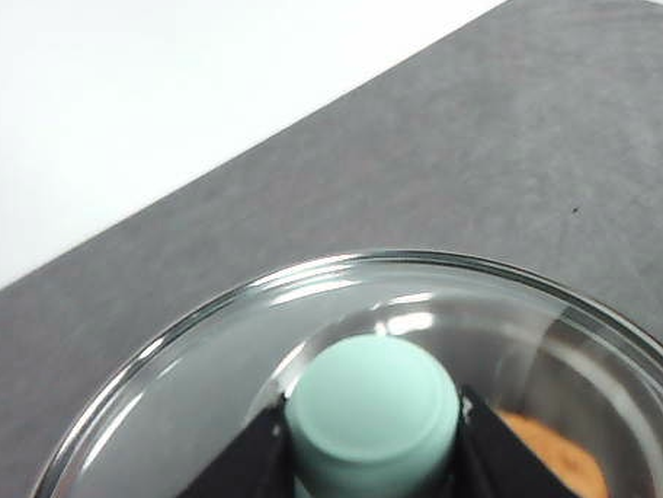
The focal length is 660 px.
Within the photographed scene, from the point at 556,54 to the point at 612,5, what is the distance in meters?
0.137

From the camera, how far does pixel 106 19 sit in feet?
1.635

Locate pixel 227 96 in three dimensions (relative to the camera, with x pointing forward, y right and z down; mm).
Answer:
(599, -92, -136)

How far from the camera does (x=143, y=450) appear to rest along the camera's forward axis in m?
0.163

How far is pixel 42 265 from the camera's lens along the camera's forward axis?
0.554 m

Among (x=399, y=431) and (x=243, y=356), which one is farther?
(x=243, y=356)

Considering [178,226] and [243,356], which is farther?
[178,226]

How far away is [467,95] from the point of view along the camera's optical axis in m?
0.662

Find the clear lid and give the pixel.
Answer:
[186, 414]

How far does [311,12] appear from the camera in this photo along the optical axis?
0.616 m

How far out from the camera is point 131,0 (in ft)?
1.654

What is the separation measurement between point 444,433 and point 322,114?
23.32 inches

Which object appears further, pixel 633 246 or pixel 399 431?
pixel 633 246

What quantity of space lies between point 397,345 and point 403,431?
0.061 ft

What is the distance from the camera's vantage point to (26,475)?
411 mm

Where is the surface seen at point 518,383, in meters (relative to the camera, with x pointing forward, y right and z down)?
(0.167, 0.048, 0.035)

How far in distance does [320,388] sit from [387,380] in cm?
1.1

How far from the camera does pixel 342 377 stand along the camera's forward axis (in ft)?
0.366
